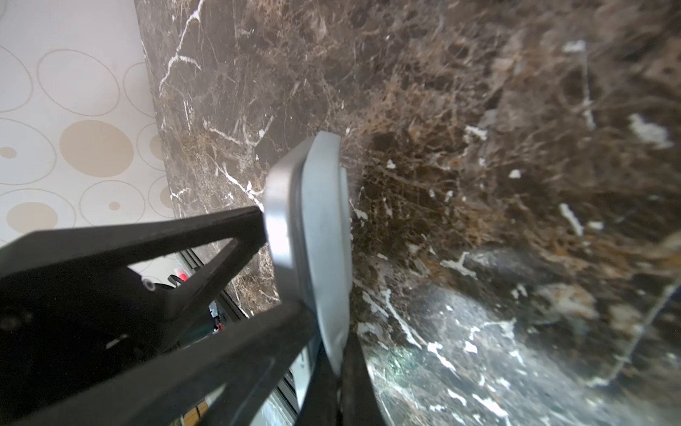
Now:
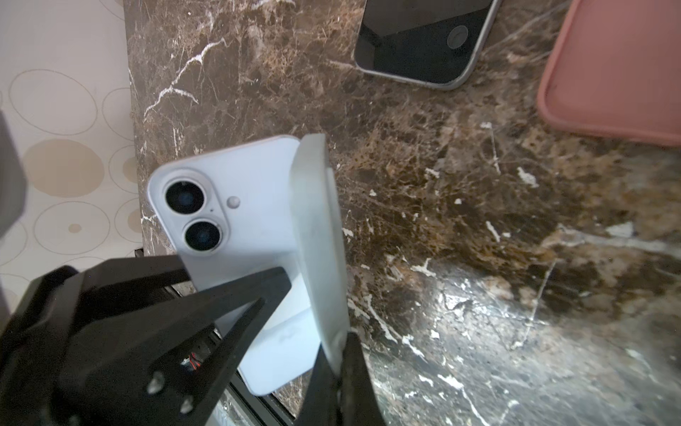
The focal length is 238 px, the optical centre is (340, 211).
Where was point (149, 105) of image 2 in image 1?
[162, 78]
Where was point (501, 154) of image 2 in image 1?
[600, 95]
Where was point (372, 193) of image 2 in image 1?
[391, 164]
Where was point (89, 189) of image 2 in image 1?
[122, 168]
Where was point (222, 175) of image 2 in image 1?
moved
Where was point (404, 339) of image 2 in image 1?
[431, 346]
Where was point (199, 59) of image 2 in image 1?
[196, 16]
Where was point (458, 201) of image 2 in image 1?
[514, 174]
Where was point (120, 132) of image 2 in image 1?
[143, 110]
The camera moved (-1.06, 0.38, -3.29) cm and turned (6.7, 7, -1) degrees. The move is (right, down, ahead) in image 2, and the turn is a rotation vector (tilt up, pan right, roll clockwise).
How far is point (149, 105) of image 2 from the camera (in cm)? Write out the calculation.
Match in image 1: (162, 78)
Lens distortion: small, but non-square pixels can throw off triangulation
Estimated depth ≈ 40.5 cm
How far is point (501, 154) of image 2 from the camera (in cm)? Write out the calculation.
Match in image 1: (600, 95)
Lens distortion: small, but non-square pixels can throw off triangulation
Estimated depth ≈ 11.2 cm
